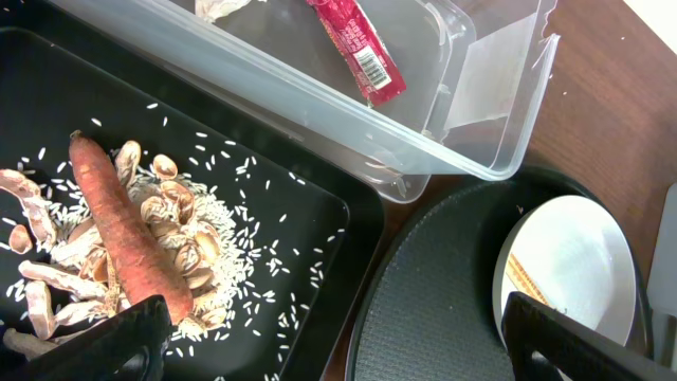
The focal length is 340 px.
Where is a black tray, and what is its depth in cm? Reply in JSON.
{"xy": [317, 201], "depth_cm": 26.3}
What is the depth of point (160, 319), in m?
0.09
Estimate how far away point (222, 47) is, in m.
0.15
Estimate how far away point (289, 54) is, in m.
0.26
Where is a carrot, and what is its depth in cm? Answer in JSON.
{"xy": [127, 229], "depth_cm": 19.4}
